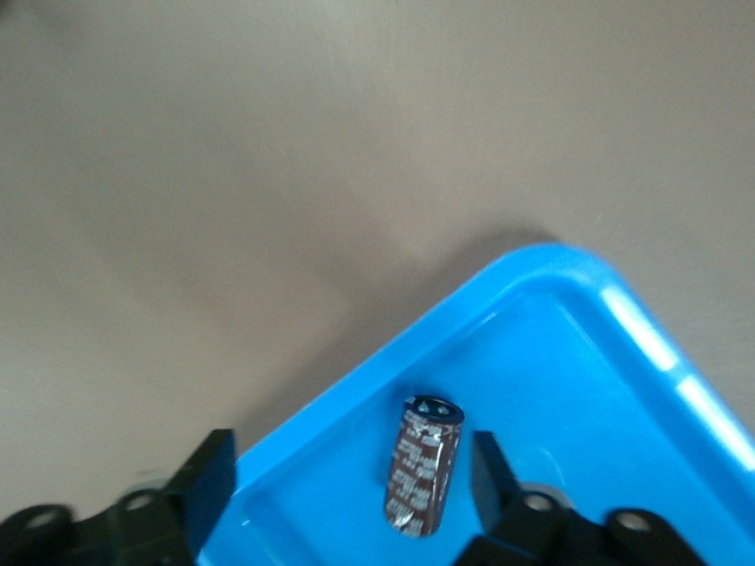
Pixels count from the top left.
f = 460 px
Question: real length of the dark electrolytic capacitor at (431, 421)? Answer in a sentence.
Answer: The true length of the dark electrolytic capacitor at (431, 421), not its pixel size, is 6.4 cm.

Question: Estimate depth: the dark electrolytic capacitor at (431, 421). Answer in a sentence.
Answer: The range from the camera to the dark electrolytic capacitor at (431, 421) is 20.2 cm.

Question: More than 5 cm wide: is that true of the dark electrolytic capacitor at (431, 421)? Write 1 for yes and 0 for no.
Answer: 0

